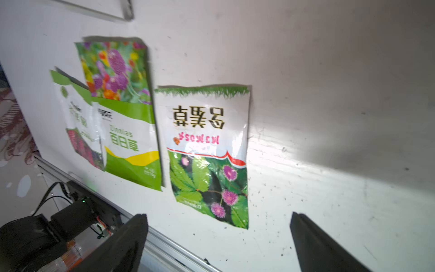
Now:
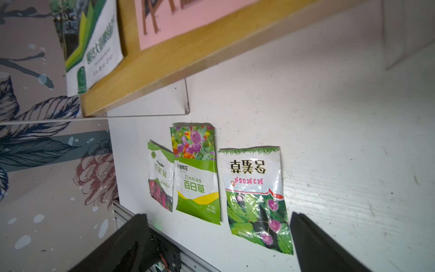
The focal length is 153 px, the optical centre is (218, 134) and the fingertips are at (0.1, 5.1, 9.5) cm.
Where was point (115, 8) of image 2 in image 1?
out of view
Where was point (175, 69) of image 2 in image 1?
out of view
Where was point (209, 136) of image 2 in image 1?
[137, 61]
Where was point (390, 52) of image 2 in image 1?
out of view
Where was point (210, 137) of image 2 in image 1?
[140, 64]
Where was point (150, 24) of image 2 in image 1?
out of view
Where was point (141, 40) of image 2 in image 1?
out of view
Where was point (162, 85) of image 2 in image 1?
out of view
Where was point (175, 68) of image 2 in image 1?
out of view
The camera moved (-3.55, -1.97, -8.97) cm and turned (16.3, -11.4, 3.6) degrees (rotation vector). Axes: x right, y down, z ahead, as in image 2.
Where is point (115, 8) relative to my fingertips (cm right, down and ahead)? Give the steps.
In image 1: out of view, so can't triangulate
Depth ≈ 10.2 cm
Right of the camera ≈ -6.9 cm
Down from the camera ≈ -7.9 cm
Offset = (right, down, depth) − fingertips = (-6.9, -7.9, 10.2) − (0.1, 5.1, 9.5) = (-7.0, -13.0, 0.7) cm
Would the fingertips close on that exact spot? no
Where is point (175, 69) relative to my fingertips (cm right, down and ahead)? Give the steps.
In image 1: out of view, so can't triangulate
Depth ≈ 7.6 cm
Right of the camera ≈ -2.1 cm
Down from the camera ≈ -3.0 cm
Offset = (right, down, depth) − fingertips = (-2.1, -3.0, 7.6) − (0.1, 5.1, 9.5) = (-2.2, -8.1, -1.9) cm
Would the fingertips close on that exact spot? no
